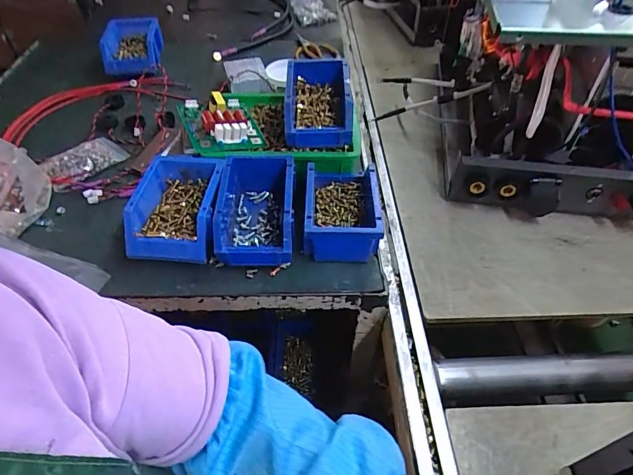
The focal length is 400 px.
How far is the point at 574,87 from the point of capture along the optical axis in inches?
26.32

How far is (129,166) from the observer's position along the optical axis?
0.677 metres

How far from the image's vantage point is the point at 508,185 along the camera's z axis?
2.033 feet

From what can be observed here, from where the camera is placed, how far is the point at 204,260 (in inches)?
21.29

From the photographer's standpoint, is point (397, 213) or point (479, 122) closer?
point (397, 213)

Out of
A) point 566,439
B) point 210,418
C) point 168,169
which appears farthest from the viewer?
point 168,169

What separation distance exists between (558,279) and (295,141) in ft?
1.404

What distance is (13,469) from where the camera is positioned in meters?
0.168

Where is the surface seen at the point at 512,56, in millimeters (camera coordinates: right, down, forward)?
(309, -285, 637)

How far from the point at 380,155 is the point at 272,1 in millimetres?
765

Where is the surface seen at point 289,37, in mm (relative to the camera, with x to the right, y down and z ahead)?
(-72, -526, 1065)

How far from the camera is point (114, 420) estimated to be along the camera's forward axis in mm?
235

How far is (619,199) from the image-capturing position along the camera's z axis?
61.6 cm

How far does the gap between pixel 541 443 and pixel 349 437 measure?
0.241 meters

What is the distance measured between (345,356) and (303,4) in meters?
1.002

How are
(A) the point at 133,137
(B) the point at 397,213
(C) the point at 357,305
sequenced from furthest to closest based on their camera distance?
(A) the point at 133,137 → (B) the point at 397,213 → (C) the point at 357,305

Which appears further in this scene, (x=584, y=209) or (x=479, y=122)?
(x=479, y=122)

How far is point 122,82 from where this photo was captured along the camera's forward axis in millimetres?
857

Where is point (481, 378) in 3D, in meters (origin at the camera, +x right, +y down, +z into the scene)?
(0.206, 0.176, 0.505)

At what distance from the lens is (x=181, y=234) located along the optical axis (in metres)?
0.544

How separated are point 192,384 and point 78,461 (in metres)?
0.095

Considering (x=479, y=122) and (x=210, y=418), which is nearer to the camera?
(x=210, y=418)

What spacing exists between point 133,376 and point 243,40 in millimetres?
972
